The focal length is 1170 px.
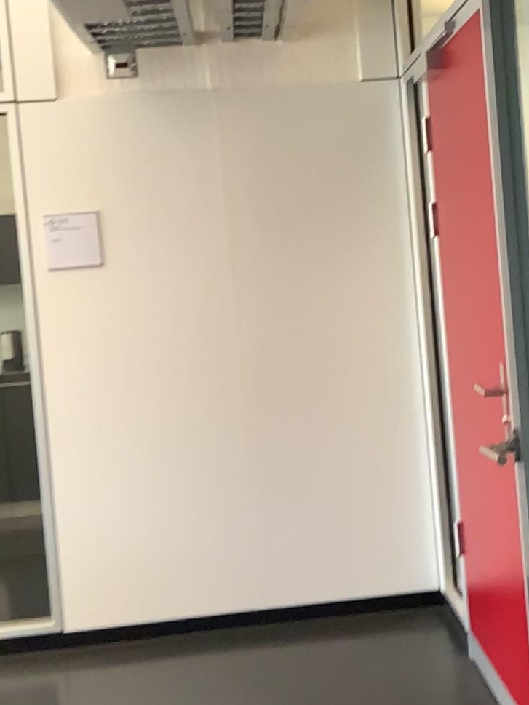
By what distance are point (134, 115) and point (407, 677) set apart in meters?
2.33

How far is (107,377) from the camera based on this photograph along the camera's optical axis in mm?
4634

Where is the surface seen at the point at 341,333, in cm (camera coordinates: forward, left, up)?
(464, -31, 7)

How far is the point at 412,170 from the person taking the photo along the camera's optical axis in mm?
4586

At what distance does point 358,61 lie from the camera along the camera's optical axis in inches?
180

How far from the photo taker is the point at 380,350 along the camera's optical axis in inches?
183

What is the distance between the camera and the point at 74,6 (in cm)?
366

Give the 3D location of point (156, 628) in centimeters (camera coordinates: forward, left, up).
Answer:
(468, 42, -108)

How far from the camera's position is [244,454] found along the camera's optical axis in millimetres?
4670

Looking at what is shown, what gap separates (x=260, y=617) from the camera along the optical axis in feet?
15.4

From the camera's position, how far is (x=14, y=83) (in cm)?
455

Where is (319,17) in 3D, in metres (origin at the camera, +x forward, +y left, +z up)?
(4.58, -0.22, 1.33)

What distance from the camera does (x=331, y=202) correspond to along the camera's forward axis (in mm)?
4613
